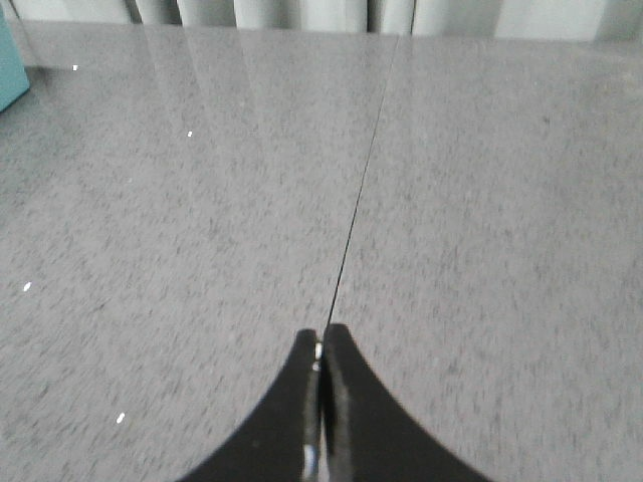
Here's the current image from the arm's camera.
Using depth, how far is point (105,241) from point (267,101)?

That's roughly 24.6 cm.

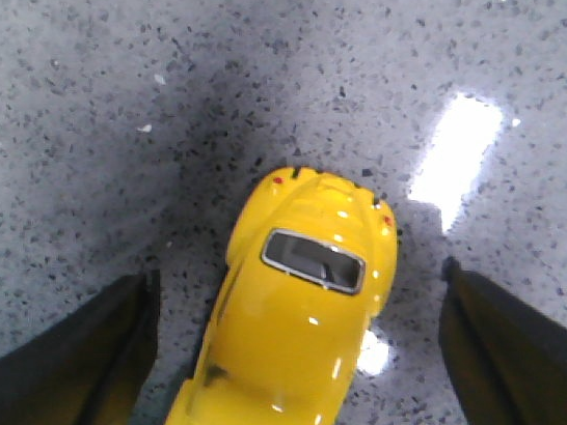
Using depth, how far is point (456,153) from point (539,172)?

That's roughly 2.5 cm.

